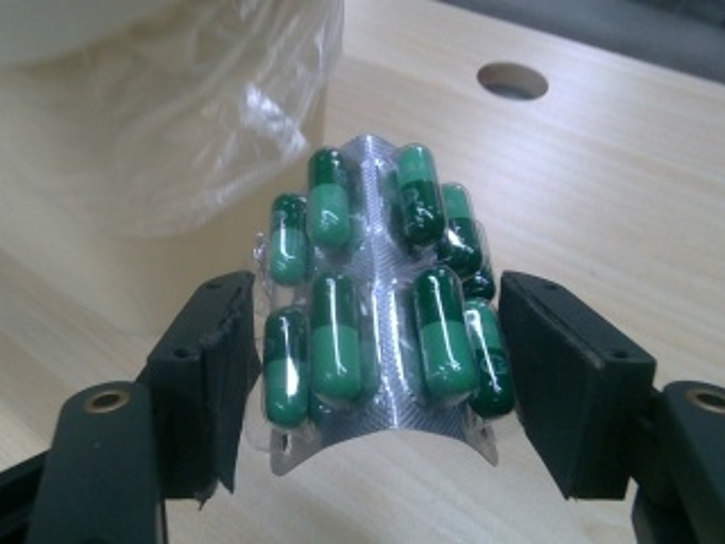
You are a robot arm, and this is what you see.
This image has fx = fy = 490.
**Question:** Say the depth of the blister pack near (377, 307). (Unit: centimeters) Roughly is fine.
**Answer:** 9

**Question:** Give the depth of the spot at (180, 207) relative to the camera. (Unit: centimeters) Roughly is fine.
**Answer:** 15

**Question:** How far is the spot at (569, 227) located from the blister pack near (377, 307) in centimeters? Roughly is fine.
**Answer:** 21

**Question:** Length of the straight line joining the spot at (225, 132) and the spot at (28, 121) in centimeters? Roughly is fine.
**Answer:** 5

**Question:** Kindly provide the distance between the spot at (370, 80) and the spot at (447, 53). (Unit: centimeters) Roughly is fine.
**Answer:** 7

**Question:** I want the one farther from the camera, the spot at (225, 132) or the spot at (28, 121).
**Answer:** spot at (225, 132)

